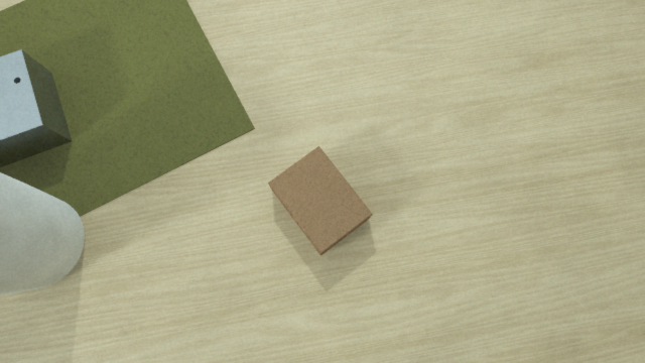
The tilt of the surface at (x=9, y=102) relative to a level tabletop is 0 degrees.
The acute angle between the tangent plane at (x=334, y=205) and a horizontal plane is 0 degrees.
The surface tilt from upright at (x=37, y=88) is 0 degrees.
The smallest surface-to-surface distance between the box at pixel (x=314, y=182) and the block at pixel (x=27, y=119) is 6.9 in.
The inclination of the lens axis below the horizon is 77 degrees.
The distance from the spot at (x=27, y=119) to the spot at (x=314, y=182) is 8.8 in.
